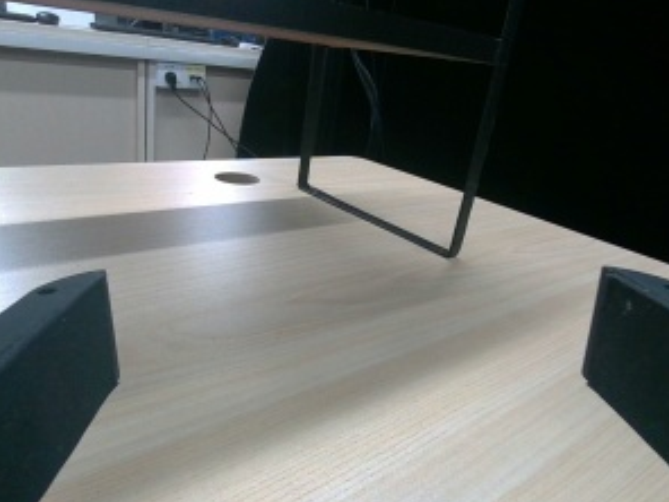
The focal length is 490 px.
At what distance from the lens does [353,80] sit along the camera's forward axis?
163.5 cm

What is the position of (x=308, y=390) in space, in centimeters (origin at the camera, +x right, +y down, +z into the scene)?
(-1.3, 6.9, 24.5)

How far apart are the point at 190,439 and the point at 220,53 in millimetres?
1796

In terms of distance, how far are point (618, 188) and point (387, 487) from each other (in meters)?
1.06

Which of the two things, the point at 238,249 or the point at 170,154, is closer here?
the point at 238,249

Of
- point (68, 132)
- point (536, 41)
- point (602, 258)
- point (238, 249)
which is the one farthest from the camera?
point (68, 132)

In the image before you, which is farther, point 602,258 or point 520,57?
point 520,57

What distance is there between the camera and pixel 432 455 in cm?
21.5

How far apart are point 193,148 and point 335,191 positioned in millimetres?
1350

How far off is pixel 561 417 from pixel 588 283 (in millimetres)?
220

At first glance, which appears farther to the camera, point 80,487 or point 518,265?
point 518,265

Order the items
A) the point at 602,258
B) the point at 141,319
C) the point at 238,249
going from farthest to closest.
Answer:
the point at 602,258 → the point at 238,249 → the point at 141,319

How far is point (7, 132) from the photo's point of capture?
142.2 cm

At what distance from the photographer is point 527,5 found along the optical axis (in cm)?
115.7

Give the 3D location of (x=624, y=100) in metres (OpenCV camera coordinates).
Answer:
(0.597, -0.310, 1.034)

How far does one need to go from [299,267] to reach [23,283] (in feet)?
0.62

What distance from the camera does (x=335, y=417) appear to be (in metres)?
0.23

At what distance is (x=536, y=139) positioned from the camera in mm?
1180

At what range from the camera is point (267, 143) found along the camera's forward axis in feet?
5.67

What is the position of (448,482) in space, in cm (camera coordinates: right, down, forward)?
(4.6, 9.4, 20.2)

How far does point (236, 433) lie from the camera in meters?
0.21

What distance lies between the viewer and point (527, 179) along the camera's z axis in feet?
3.97

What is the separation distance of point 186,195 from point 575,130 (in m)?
0.94
